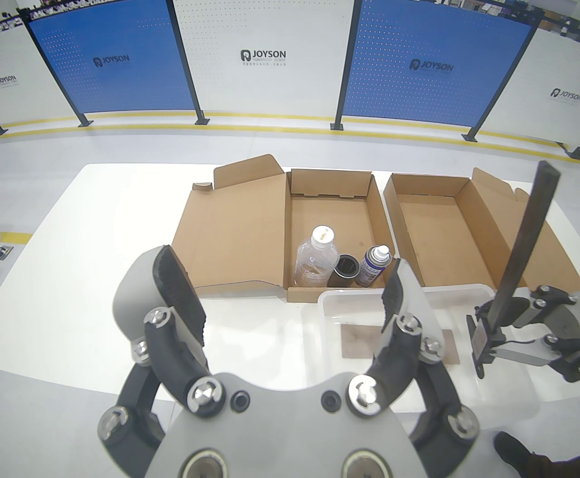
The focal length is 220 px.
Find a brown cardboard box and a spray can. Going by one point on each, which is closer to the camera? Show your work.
Brown cardboard box: at (240, 233), depth ≈ 47.5 cm
Spray can: at (377, 258), depth ≈ 36.9 cm
Comparison: 36.9 < 47.5
Closer: spray can
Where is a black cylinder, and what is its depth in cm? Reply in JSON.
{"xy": [347, 269], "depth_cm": 40.6}
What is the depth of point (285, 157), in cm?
202.1
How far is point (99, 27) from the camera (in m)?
1.653
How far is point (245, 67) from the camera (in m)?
1.930
